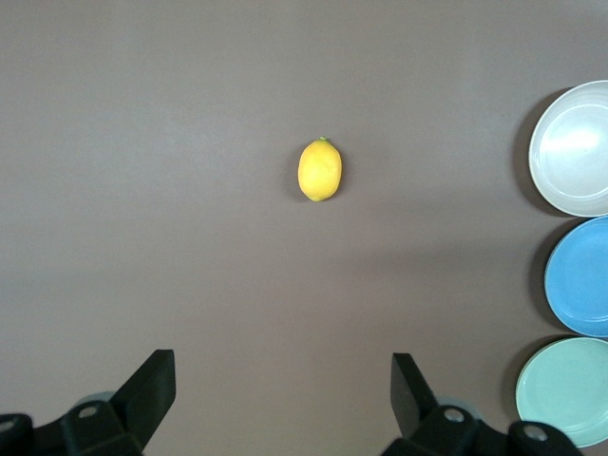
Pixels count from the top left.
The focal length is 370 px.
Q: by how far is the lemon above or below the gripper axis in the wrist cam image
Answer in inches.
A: Up: 4.6in.
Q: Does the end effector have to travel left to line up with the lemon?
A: No.
